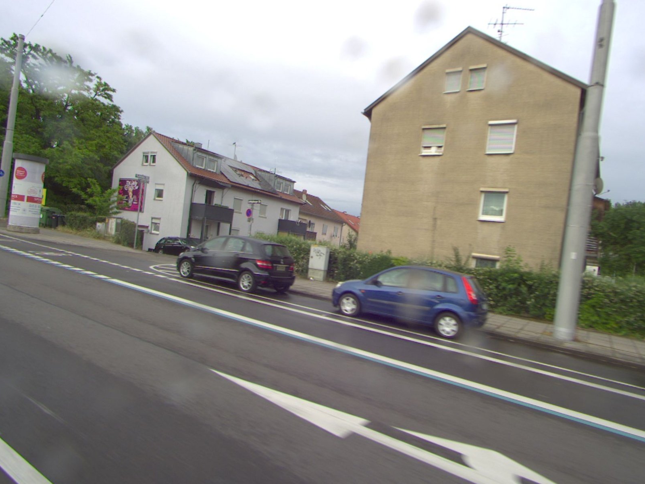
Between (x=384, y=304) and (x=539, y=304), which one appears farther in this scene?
(x=539, y=304)

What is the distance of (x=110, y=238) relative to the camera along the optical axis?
24.3 m

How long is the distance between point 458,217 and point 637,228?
630 centimetres

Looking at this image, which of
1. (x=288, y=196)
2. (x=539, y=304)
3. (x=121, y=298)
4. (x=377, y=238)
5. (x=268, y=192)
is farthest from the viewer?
(x=288, y=196)

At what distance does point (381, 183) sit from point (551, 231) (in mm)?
7817

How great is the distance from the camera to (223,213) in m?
33.4

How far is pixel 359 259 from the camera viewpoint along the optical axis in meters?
16.1

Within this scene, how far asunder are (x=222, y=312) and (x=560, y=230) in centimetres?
1291

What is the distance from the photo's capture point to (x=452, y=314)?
8.74 meters

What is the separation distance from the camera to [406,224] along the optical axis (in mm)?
18472

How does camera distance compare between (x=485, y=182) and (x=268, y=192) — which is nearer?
(x=485, y=182)

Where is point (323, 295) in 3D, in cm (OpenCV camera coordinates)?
(5, 169, 1319)

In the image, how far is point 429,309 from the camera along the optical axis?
28.7 feet

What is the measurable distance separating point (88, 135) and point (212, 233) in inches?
579

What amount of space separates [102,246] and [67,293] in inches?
627

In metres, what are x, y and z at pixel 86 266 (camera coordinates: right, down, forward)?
(-7.64, 0.77, 13.29)

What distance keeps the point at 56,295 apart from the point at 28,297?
45 cm

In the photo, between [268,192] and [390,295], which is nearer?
[390,295]

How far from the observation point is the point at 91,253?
18.4 m

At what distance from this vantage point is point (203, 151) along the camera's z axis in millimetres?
34794

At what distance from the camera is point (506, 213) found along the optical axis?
1594 cm

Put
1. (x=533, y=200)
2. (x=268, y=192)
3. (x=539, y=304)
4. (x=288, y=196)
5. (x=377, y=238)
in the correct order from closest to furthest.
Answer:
(x=539, y=304), (x=533, y=200), (x=377, y=238), (x=268, y=192), (x=288, y=196)

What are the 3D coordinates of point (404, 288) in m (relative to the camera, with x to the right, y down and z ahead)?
(1.92, 1.04, 9.19)
